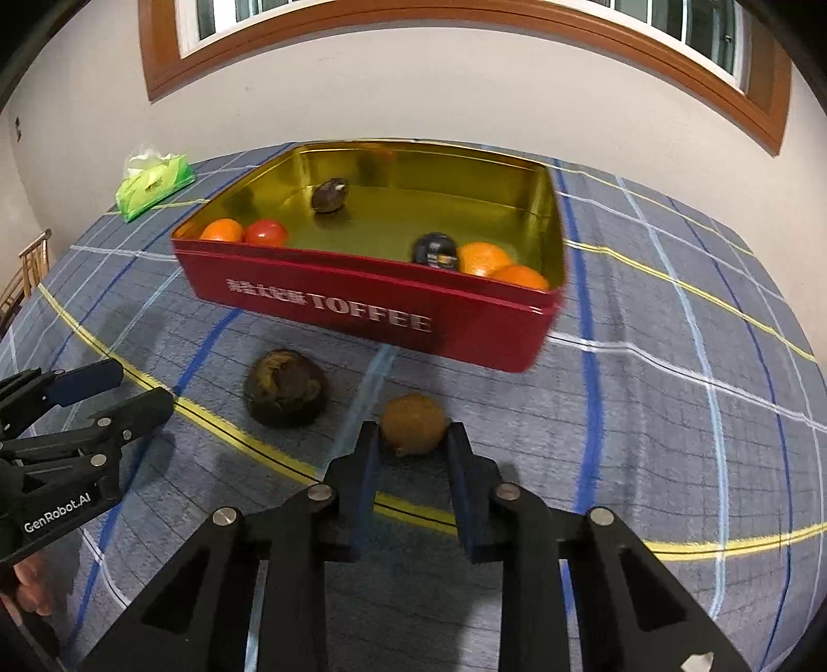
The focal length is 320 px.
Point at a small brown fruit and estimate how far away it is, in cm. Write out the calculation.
Position in the image: (414, 423)
Edge pixels: (406, 393), (422, 456)
Apparent size = √((422 - 406)² + (456 - 393)²) = 65 px
True size ≈ 2.4 cm
Distance from the camera = focal length · true size / apparent size = 320 · 2.4 / 65 = 11.8 cm
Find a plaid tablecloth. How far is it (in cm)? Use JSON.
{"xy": [672, 414], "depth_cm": 12.9}
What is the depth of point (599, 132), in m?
0.40
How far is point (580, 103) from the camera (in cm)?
36.7
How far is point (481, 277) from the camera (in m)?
0.12
